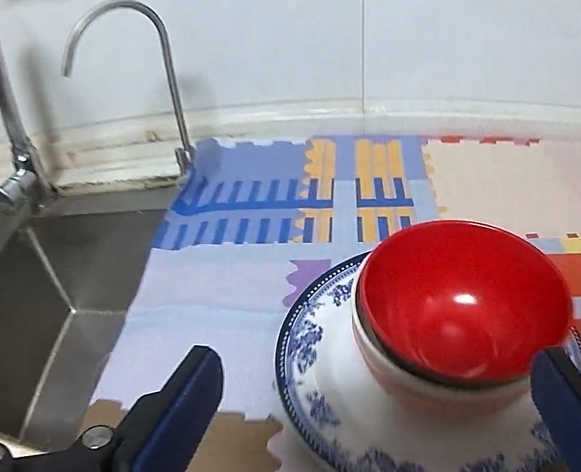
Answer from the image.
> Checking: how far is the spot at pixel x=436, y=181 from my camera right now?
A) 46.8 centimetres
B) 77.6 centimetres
A
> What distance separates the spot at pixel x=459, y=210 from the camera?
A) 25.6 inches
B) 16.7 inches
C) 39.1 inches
B
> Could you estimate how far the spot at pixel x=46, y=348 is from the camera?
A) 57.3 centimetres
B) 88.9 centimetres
A
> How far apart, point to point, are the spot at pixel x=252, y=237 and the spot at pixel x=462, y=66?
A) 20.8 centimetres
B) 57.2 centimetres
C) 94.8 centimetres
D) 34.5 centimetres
D
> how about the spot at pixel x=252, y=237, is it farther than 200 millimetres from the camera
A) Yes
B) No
A
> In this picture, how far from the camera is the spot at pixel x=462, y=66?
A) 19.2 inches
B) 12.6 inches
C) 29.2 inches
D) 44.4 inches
A
